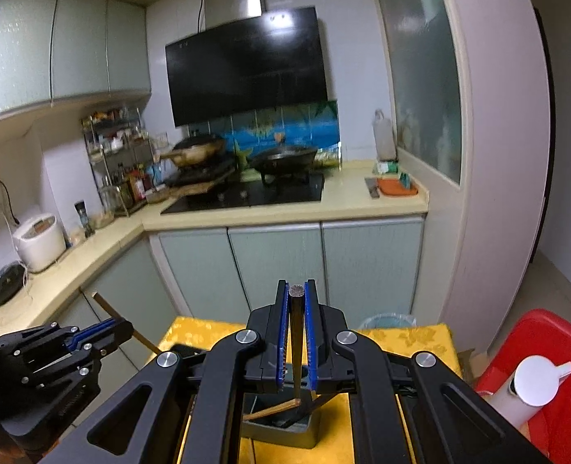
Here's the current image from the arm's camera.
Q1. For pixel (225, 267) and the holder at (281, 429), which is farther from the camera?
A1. pixel (225, 267)

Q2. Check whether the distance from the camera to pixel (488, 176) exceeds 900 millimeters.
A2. no

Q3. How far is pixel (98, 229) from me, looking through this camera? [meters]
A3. approx. 1.054 meters

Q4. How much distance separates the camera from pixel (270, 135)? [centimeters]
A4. approx. 131.8 centimeters

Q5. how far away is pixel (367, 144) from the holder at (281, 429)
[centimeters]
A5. approx. 131.6 centimeters

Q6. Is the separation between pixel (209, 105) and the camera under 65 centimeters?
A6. no

